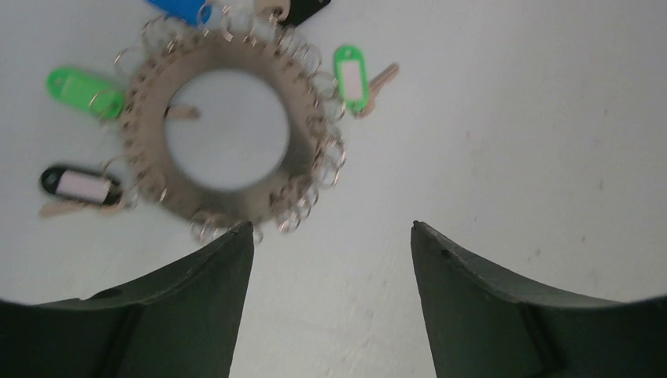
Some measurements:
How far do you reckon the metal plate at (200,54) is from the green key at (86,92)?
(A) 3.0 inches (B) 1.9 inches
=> A
